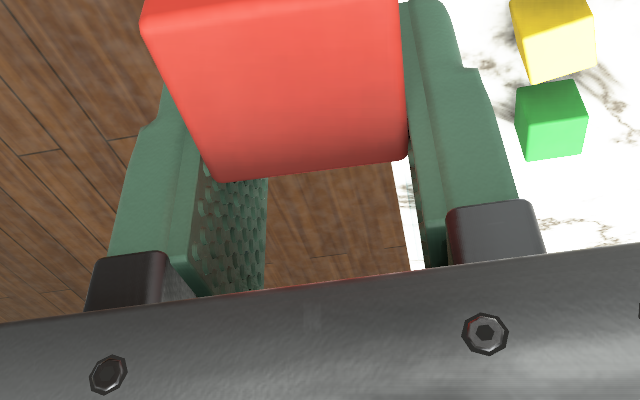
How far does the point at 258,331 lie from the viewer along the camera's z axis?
68 millimetres

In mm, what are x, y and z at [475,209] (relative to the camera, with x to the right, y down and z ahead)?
(21, 1, 78)

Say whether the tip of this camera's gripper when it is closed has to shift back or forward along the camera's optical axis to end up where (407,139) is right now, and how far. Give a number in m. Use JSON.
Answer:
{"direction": "back", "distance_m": 0.035}

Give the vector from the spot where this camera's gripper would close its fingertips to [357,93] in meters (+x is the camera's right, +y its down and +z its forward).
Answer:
(0.005, 0.009, -0.045)

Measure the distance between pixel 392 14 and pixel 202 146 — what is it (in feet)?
0.120

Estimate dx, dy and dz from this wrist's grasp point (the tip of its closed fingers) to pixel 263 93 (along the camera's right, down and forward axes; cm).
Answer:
(-0.8, 0.9, -4.5)

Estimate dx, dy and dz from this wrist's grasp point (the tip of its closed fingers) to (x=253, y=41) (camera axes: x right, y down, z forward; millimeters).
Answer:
(-9, 3, -52)

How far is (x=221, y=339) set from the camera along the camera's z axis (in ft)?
0.224

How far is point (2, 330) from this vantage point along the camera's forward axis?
76 millimetres

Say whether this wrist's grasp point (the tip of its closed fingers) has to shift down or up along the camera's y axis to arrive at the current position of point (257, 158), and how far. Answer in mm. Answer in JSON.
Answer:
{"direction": "down", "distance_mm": 17}

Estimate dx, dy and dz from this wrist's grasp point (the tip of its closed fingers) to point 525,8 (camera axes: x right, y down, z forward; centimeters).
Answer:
(10.5, -7.4, 17.2)

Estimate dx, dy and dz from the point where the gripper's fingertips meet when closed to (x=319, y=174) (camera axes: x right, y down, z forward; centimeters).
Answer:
(-0.2, -5.4, 167.0)

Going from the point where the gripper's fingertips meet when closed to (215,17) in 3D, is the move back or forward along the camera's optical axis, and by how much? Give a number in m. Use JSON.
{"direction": "back", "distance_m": 0.055}

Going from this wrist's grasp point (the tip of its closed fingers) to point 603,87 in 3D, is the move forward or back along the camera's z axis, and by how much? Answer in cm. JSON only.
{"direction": "forward", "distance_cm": 23.2}

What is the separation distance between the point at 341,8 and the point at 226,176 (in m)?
0.037

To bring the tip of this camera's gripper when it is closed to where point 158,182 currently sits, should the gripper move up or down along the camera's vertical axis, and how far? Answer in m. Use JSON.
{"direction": "down", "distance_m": 0.021}

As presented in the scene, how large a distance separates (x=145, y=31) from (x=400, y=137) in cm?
4.1

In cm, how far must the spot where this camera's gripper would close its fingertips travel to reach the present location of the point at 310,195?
175.3

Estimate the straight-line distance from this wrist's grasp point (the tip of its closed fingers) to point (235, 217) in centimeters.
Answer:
3.6

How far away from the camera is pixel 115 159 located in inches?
67.98
